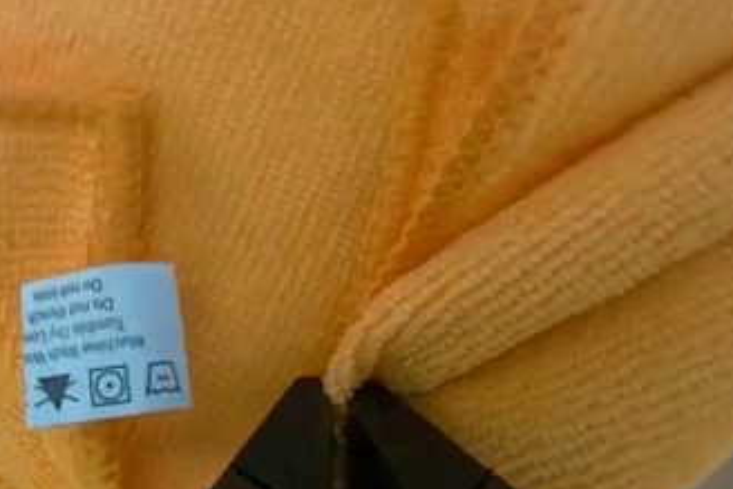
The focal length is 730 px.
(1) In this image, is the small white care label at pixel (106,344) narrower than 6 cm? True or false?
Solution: True
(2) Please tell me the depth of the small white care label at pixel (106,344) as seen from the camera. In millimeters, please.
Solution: 107
